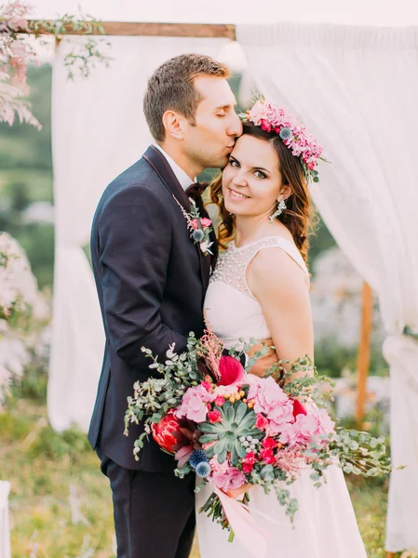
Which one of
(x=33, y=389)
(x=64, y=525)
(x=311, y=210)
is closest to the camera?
(x=311, y=210)

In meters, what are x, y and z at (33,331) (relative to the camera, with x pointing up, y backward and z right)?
(-0.41, -4.83, -1.36)

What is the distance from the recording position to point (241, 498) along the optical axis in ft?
6.16

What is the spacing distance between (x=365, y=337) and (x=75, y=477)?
204 centimetres

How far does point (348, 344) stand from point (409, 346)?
6.89 ft

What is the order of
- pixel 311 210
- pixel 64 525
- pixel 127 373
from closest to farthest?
pixel 127 373, pixel 311 210, pixel 64 525

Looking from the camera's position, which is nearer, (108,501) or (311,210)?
(311,210)

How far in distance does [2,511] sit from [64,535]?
49.9 inches

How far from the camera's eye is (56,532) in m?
3.24

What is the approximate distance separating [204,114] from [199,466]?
3.70 ft

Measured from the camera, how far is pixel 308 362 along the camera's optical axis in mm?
1887

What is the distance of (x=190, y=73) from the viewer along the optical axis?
2.07m

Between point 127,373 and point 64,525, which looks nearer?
point 127,373

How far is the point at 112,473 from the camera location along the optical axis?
205 cm

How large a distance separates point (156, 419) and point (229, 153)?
0.95 metres

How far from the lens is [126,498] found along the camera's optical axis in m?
2.01

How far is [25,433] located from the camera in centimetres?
432

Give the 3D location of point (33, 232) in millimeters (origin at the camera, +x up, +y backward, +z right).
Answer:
(398, -5367, -1521)

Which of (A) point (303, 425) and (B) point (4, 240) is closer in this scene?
(A) point (303, 425)

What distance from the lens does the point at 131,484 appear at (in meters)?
2.01

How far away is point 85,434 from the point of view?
162 inches

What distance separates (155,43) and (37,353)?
9.02ft

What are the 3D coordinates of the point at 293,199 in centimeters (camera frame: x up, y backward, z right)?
(28, -221, 30)
